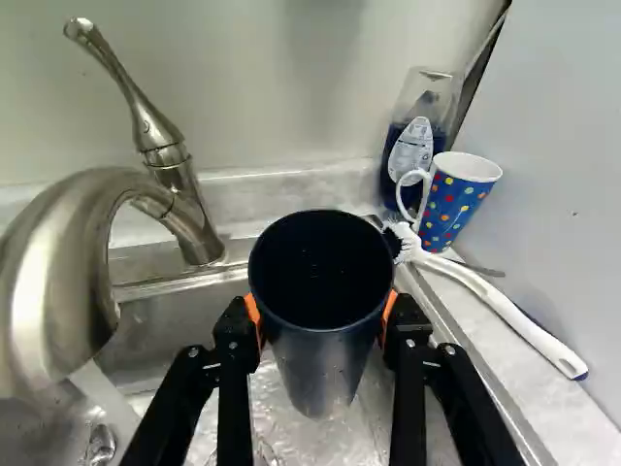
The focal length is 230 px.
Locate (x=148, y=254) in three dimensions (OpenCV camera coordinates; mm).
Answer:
(-260, 19, 350)

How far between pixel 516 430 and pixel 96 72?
0.591 m

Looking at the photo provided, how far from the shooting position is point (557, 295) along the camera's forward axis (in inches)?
10.48

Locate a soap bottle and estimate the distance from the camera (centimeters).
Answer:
(411, 149), 35.4 centimeters

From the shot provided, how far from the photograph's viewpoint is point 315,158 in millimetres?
409

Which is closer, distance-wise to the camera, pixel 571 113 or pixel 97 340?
pixel 97 340

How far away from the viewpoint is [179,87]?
29.1cm

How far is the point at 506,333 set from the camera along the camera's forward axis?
0.291 meters

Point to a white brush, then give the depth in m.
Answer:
(495, 297), 0.307 m

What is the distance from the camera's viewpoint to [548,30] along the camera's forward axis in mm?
237

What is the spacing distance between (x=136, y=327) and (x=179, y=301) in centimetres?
7.4

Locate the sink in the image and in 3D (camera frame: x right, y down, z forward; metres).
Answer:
[156, 335], at (-0.243, 0.139, 0.342)

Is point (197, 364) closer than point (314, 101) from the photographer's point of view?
Yes

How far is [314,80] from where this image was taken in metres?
0.326

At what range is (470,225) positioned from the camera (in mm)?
372

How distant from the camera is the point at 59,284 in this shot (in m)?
0.093

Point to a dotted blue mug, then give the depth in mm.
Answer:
(452,209), 323 mm

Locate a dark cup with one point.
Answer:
(321, 359)

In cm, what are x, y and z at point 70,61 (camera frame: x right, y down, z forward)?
(-27.9, -20.2, 24.3)

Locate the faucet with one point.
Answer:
(43, 281)

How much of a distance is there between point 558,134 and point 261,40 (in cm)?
36.1

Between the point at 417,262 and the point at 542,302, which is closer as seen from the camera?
the point at 542,302

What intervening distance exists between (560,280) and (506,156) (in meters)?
0.166
